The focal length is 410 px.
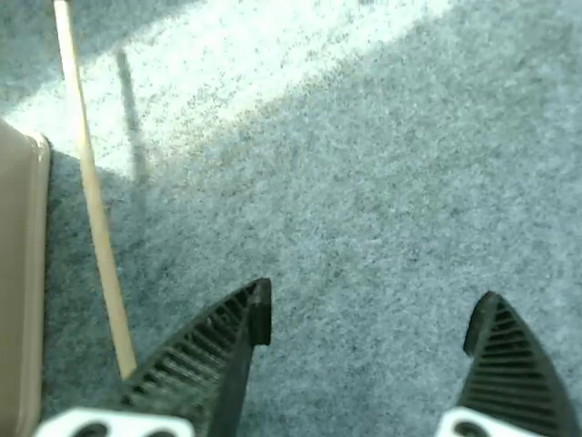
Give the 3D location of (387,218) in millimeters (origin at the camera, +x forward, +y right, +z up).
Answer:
(151, 32, 0)

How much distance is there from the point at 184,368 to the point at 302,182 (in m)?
0.089

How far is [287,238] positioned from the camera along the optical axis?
0.511 feet

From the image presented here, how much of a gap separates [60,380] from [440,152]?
0.168 m

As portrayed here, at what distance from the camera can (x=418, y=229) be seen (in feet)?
0.487

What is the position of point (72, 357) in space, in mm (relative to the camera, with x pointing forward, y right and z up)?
(158, -88, -53)

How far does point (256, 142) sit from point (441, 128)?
2.88 inches

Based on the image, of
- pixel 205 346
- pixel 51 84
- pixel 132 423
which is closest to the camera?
pixel 132 423

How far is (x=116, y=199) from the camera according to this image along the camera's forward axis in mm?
173

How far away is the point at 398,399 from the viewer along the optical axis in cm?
13.5

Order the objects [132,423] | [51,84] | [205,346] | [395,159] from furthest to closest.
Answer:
[51,84] → [395,159] → [205,346] → [132,423]

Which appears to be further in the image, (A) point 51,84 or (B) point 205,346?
(A) point 51,84

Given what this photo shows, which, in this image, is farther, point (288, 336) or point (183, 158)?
point (183, 158)

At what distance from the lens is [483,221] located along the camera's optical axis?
0.478 ft

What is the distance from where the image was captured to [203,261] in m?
0.159

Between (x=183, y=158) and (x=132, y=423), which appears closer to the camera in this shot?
(x=132, y=423)

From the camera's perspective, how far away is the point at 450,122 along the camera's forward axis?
15.8 centimetres

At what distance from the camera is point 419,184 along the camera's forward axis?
0.153 meters

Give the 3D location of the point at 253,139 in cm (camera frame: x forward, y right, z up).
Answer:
(17.0, -2.0, 3.2)

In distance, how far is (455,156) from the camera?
0.154 meters

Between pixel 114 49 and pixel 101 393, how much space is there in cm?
15.4

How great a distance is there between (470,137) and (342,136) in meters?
0.048

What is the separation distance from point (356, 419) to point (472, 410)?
64mm
